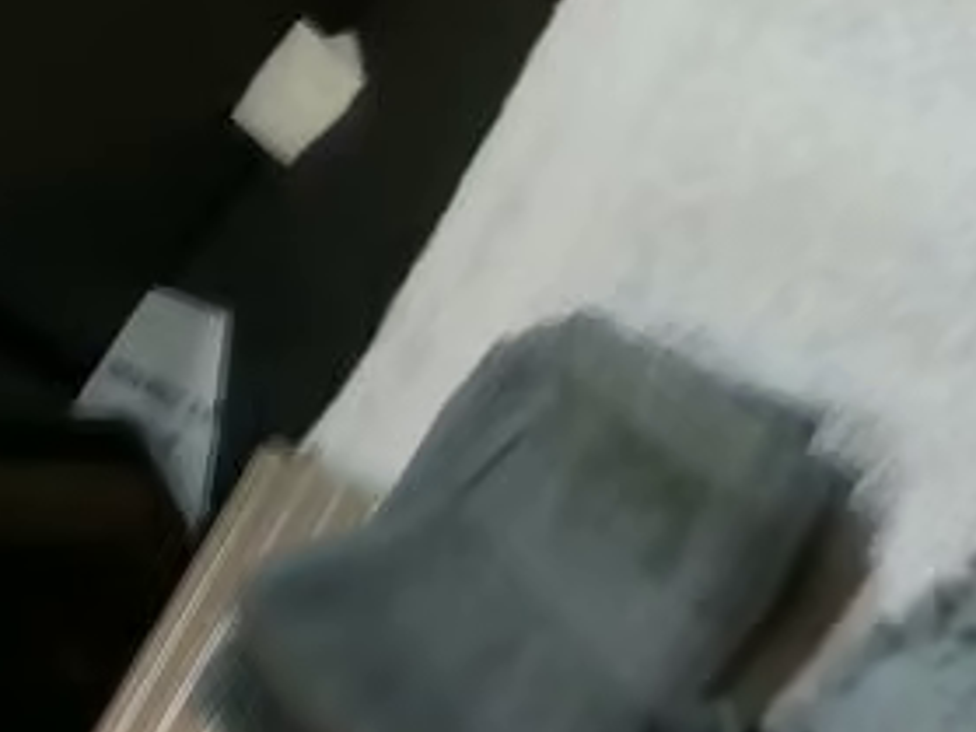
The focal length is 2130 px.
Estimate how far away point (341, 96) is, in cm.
121.0
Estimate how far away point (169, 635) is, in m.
0.658
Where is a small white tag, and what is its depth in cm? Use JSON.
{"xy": [309, 78], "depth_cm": 121.2}
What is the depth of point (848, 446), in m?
0.551
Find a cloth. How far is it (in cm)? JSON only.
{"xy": [456, 674], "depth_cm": 53.4}
